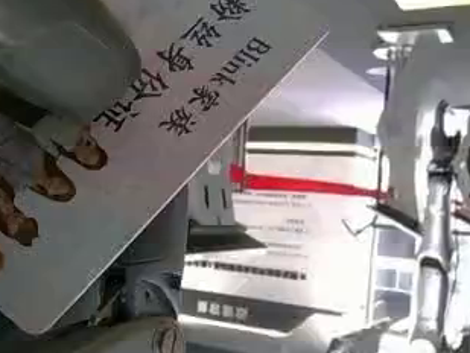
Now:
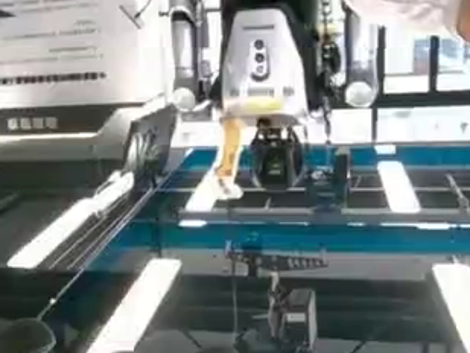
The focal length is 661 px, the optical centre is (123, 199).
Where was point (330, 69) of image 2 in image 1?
out of view
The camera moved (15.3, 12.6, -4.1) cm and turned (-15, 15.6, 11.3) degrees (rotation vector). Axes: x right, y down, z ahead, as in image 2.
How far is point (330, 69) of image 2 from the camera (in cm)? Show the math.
In image 1: out of view, so can't triangulate
Estimated depth ≈ 216.7 cm
